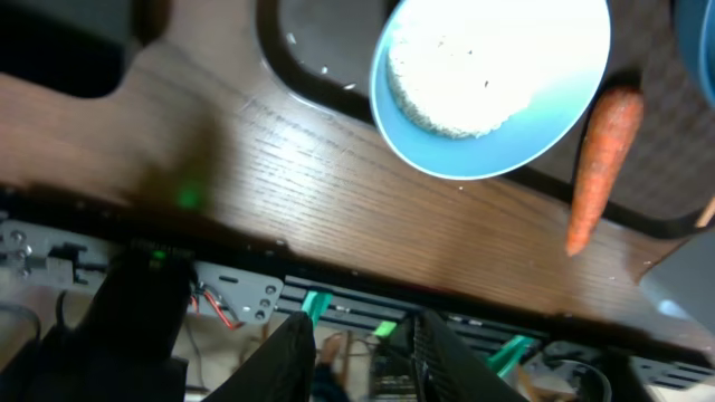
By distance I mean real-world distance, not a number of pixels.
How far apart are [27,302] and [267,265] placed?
179mm

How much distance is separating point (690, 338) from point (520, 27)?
1.666ft

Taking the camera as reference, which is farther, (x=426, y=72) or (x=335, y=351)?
(x=335, y=351)

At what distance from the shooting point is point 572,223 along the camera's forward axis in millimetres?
277

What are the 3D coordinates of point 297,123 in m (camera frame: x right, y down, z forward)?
(-0.042, -0.052, 0.243)

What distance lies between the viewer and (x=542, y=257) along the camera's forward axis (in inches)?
13.59

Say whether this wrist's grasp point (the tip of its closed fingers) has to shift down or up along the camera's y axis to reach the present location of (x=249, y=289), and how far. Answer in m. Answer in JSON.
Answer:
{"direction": "down", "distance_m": 0.039}

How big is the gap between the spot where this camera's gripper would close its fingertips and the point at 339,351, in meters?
0.334

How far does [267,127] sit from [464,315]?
0.880 feet

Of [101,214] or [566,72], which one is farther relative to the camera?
[101,214]

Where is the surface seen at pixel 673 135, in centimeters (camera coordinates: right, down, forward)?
(23.1, -4.9, 26.5)

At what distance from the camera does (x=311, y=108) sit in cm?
23.8

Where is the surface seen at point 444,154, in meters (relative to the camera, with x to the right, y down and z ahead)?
(0.052, -0.029, 0.227)

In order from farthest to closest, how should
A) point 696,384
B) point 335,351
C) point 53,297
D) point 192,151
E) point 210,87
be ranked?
point 696,384 → point 335,351 → point 53,297 → point 192,151 → point 210,87

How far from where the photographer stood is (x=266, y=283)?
302 millimetres

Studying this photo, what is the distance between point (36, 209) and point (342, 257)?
23.4 centimetres

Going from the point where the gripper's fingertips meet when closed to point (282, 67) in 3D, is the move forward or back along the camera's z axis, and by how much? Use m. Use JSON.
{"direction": "forward", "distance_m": 0.116}

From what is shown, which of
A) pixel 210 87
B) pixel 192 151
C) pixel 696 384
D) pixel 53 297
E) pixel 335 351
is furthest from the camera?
pixel 696 384

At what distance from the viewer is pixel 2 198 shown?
25.7 centimetres

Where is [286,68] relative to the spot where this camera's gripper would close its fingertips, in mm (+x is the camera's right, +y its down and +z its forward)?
(-42, -112, 117)

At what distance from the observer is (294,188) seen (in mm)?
276

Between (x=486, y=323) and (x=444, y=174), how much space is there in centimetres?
23.4

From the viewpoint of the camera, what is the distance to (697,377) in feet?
1.615

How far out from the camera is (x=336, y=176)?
0.273m

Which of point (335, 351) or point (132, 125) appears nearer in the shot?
point (132, 125)

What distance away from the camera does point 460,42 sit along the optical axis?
20.4 centimetres

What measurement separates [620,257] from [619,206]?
76 millimetres
